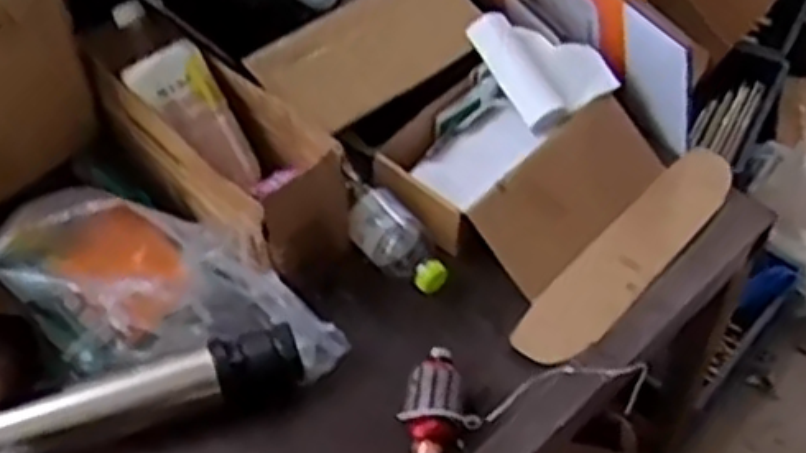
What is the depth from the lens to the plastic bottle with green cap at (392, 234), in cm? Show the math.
Opposite edges: (354, 201), (441, 289)
Actual span parallel to the image plane ≈ 12.6 cm
Span in the image = √((441 - 354)² + (289 - 201)²) = 124 px
Focal length ≈ 960 px
Distance from the camera = focal length × actual span / span in the image = 960 × 12.6 / 124 = 97.5 cm
